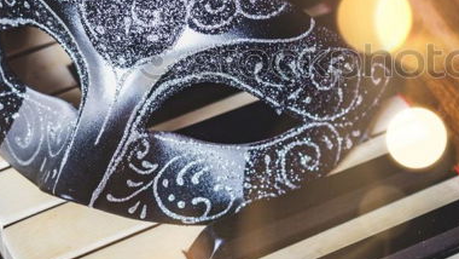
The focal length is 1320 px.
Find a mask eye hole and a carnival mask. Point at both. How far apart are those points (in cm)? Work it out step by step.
Mask eye hole: at (220, 116), depth ≈ 48.0 cm
Carnival mask: at (184, 59), depth ≈ 43.4 cm
Gap in the image plane ≈ 2.2 cm
Depth gap = 48.0 − 43.4 = 4.6 cm
Straight-line distance = √(gap in the image plane² + depth gap²) = √(2.2² + 4.6²) = 5.1 cm
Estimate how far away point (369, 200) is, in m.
0.472
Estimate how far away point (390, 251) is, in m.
0.462
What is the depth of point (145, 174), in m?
0.445
